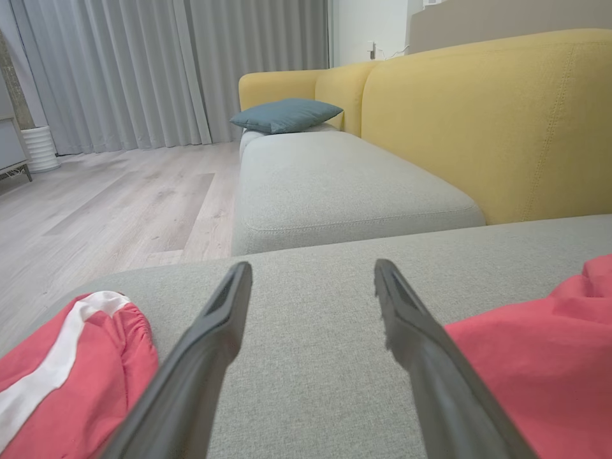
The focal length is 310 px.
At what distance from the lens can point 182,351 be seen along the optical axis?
6.9 centimetres

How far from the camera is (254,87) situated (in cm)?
271.3

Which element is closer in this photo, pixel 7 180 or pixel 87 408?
pixel 87 408

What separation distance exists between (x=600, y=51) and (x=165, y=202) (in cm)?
187.5

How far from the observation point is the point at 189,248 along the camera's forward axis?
1.286 metres

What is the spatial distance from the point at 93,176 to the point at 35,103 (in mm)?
1449

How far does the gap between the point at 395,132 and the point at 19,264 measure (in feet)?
5.208

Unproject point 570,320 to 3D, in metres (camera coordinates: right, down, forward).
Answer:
(0.175, 0.061, 0.196)

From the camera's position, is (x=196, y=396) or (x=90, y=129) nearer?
(x=196, y=396)

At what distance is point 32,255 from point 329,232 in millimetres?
1372

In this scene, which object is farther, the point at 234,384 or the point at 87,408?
the point at 234,384

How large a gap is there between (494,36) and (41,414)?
1.439 m

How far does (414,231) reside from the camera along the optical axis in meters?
0.652

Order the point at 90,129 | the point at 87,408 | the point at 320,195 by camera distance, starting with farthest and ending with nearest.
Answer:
the point at 90,129 > the point at 320,195 > the point at 87,408

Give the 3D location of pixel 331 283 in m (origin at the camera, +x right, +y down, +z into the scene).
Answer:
(0.030, 0.064, 0.365)

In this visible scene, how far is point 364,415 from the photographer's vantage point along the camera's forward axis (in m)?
0.215

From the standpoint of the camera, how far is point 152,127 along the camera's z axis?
3.477m

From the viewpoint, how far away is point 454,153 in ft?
2.779

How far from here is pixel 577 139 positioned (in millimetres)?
573

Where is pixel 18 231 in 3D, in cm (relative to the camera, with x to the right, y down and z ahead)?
(-144.7, 0.7, 153.6)

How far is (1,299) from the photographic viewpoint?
3.311 ft

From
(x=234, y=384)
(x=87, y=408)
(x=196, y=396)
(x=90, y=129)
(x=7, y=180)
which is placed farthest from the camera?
(x=90, y=129)

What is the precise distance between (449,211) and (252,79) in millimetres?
2520
